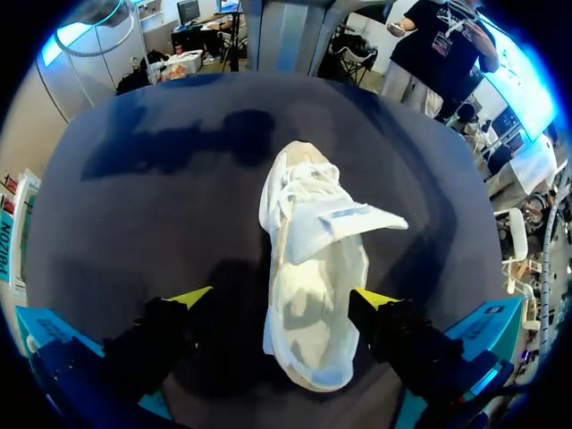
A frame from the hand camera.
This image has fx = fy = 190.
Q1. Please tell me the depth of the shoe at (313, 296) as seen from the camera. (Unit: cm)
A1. 20.5cm.

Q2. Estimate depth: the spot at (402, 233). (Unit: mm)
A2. 277mm.

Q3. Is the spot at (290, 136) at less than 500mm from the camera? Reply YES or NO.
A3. YES.

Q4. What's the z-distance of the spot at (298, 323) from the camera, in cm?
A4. 19.5cm.

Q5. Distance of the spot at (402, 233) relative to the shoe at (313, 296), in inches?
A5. 7.6in.

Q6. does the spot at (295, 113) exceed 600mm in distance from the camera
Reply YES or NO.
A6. NO.

